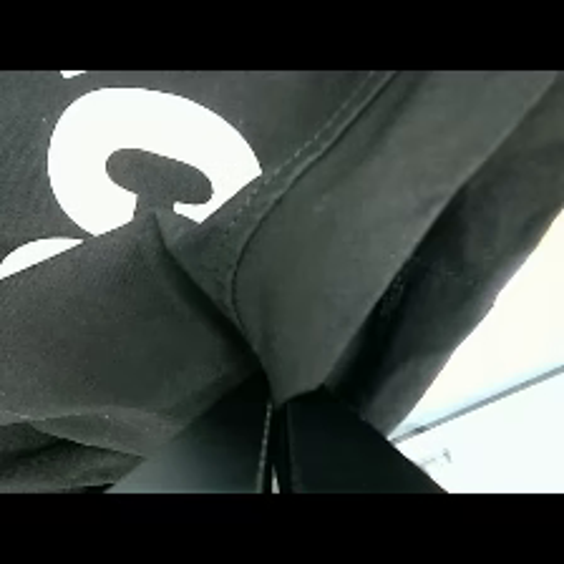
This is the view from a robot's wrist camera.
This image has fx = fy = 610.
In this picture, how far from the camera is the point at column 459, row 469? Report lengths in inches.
Roughly 10.3 in.
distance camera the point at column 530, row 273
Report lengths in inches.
Roughly 8.8 in.
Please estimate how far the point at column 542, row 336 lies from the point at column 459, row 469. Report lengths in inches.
Roughly 2.7 in.
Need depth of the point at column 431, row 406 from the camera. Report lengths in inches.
Roughly 9.6 in.
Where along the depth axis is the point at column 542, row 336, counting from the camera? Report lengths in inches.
Roughly 9.4 in.
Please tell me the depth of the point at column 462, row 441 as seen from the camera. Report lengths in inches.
Roughly 10.0 in.
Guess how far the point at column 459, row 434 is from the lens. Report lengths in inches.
Roughly 9.9 in.
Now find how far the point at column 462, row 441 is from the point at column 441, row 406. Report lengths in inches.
Roughly 0.9 in.
